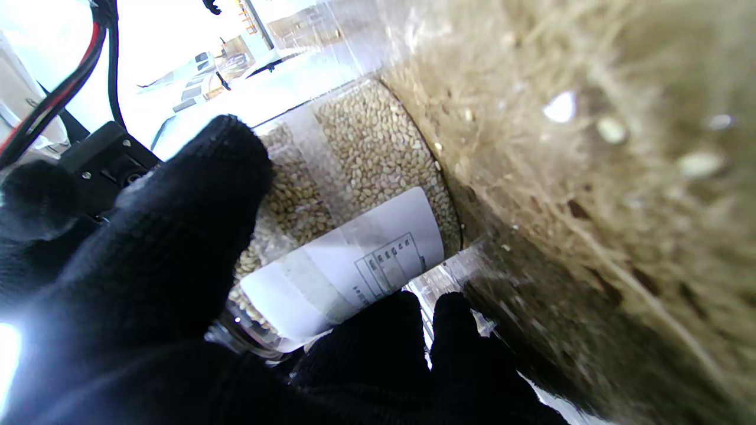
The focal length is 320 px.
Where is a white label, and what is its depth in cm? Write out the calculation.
Pixel: (313, 288)
Edges: (263, 315), (435, 222)
Apparent size = √((435 - 263)² + (315 - 222)²) = 196 px
Real size ≈ 6.0 cm
Depth = focal length · real size / apparent size = 320 · 6.0 / 196 = 9.8 cm
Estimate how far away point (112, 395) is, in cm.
4.6
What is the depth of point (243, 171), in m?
0.074
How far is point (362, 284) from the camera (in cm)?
10.0
